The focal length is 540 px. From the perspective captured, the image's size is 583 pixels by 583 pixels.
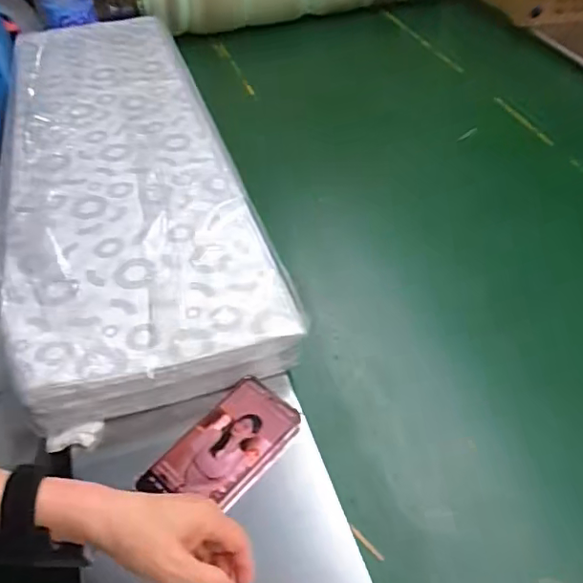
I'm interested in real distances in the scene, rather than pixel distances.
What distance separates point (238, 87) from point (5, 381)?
2.565 feet

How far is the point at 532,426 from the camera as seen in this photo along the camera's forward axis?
0.64 m

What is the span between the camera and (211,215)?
0.69 m

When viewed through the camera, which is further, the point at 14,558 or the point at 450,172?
the point at 450,172

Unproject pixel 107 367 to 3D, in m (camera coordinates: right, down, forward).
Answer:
(-0.181, 0.075, 0.533)

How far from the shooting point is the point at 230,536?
396 mm

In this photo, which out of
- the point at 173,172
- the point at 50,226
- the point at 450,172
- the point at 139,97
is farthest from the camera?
the point at 450,172

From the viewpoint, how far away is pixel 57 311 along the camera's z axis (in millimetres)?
591

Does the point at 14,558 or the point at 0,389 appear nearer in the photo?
the point at 14,558

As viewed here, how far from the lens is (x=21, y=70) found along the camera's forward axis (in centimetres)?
95.7

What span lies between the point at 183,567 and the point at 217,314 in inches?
10.75

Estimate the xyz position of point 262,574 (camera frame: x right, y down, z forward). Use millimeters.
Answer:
(-26, 254, 492)

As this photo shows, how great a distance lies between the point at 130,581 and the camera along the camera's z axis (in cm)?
50.5

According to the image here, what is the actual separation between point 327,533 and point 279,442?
0.10 metres

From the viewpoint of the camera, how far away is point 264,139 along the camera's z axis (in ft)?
3.94

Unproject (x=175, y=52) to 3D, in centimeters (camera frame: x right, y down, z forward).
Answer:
(-21.6, -44.5, 99.8)

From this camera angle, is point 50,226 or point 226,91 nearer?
point 50,226

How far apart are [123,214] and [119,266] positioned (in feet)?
0.31

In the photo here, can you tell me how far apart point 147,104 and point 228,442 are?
1.979ft

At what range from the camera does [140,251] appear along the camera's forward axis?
65.1 centimetres

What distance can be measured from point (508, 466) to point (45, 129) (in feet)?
2.64

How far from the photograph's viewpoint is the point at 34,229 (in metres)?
0.66

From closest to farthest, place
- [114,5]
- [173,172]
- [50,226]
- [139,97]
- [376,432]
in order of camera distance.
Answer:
[376,432]
[50,226]
[173,172]
[139,97]
[114,5]
